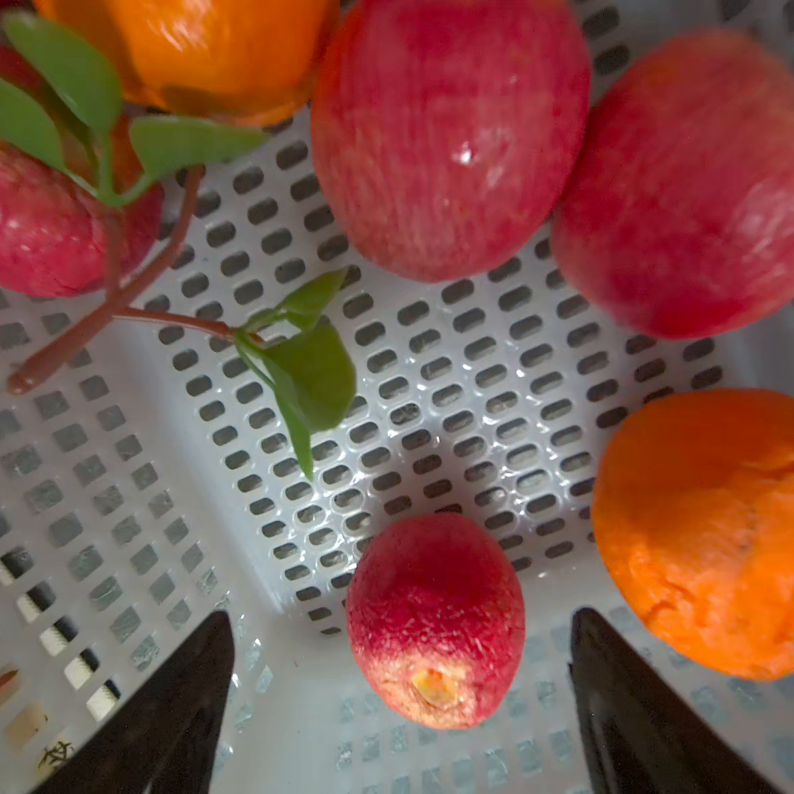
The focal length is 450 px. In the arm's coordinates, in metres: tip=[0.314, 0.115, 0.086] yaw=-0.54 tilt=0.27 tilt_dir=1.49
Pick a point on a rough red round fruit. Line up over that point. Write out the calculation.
Rough red round fruit: pixel (436, 626)
Going straight down, the gripper lands at: (408, 532)
Gap right in the picture ≈ 0.009 m
Gap up in the picture ≈ -0.013 m
Picture right, in the arm's axes = (cos(yaw), sin(yaw)) = (cos(-0.54), sin(-0.54)) = (0.858, -0.514)
Picture up, in the arm's axes = (-sin(yaw), cos(yaw)) = (0.514, 0.858)
Move = gap right × picture right + gap up × picture up = 0.009 × (0.858, -0.514) + (-0.013) × (0.514, 0.858) = (0.001, -0.016) m
Target = tip + move = (0.314, 0.115) + (0.001, -0.016) = (0.315, 0.099) m
Length of the move = √(0.001² + (-0.016)²) = 0.016 m
Lined up before the move (within 0.02 m)? 0.016 < 0.02, so yes
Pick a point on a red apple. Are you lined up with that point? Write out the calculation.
Red apple: pixel (732, 188)
Going straight down, the gripper lands at: (408, 532)
Gap right in the picture ≈ 0.057 m
Gap up in the picture ≈ 0.084 m
Picture right, in the arm's axes = (cos(yaw), sin(yaw)) = (cos(-0.54), sin(-0.54)) = (0.858, -0.514)
Picture up, in the arm's axes = (-sin(yaw), cos(yaw)) = (0.514, 0.858)
Move = gap right × picture right + gap up × picture up = 0.057 × (0.858, -0.514) + 0.084 × (0.514, 0.858) = (0.092, 0.043) m
Target = tip + move = (0.314, 0.115) + (0.092, 0.043) = (0.406, 0.158) m
Length of the move = √(0.092² + 0.043²) = 0.102 m
Lined up (within 0.02 m)? 0.102 ≥ 0.02, so no
